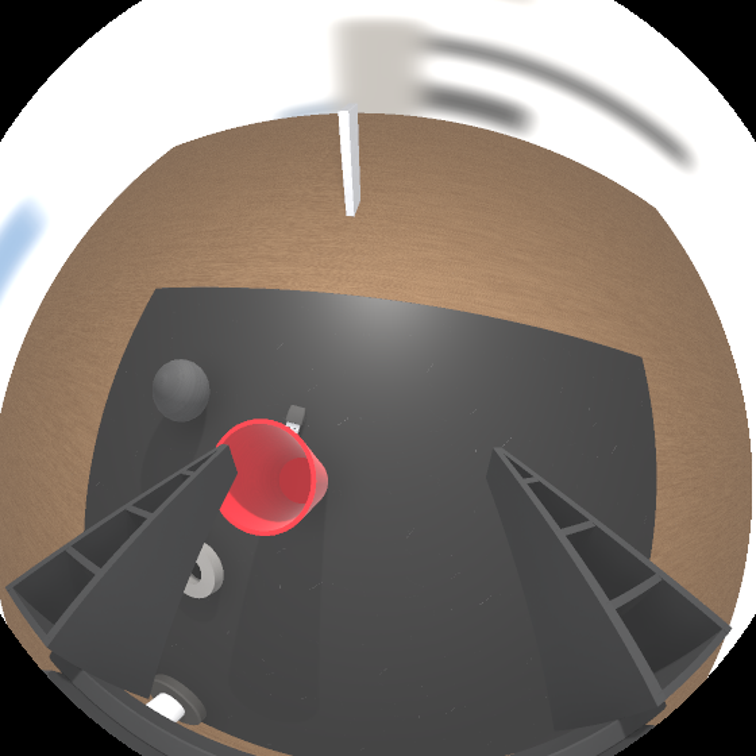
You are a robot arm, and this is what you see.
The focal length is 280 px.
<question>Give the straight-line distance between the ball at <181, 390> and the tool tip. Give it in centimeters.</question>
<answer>21.5 centimeters</answer>
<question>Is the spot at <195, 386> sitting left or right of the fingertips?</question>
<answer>Left</answer>
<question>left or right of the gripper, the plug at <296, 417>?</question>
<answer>Left</answer>
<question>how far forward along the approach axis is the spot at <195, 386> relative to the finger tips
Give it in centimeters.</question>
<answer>12.8 centimeters</answer>
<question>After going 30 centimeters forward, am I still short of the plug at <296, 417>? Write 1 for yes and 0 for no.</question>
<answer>0</answer>
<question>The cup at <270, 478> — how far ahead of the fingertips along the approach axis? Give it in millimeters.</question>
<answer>96 millimeters</answer>
